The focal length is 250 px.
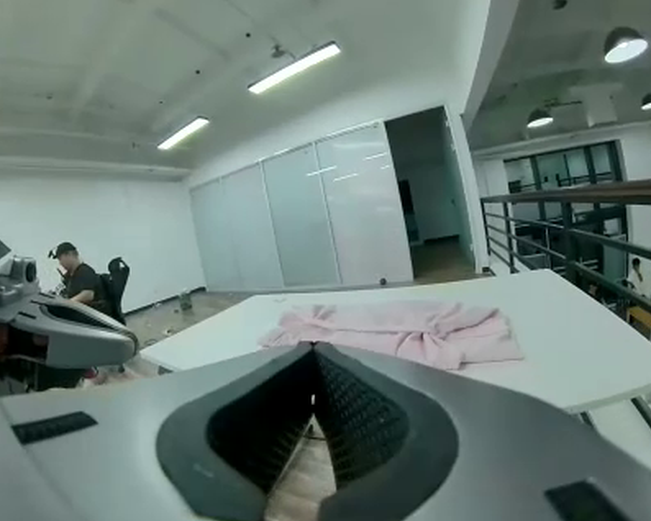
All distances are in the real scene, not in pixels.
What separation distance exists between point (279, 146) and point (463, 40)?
8.057 feet

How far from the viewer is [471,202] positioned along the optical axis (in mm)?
2444

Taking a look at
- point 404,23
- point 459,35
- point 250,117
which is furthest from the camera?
point 250,117

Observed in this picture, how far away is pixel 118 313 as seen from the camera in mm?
1793

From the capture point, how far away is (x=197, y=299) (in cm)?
349.8

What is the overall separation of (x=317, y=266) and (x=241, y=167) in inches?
71.45

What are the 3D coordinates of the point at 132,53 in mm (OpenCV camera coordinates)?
(-2207, -2274, 1728)

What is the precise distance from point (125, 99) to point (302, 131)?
2665 millimetres

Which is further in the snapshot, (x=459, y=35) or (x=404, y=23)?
(x=404, y=23)

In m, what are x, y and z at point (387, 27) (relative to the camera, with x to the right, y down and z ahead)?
(0.752, -2.636, 2.037)

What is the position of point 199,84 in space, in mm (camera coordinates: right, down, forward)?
(-1727, -2356, 2587)

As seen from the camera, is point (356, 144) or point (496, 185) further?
point (496, 185)

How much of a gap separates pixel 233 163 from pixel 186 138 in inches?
46.83

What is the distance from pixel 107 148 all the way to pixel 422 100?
5.037 meters

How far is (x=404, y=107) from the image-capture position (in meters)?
2.375

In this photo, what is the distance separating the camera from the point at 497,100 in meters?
3.388

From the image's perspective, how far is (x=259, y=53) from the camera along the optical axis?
226.9cm

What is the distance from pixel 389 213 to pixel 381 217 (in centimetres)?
10.7

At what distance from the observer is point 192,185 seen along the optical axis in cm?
383.6

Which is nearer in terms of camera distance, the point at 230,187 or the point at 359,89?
the point at 359,89

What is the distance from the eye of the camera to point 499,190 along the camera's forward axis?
3891mm

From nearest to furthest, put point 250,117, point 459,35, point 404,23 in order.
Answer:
point 459,35 → point 404,23 → point 250,117

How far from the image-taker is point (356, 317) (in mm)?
616
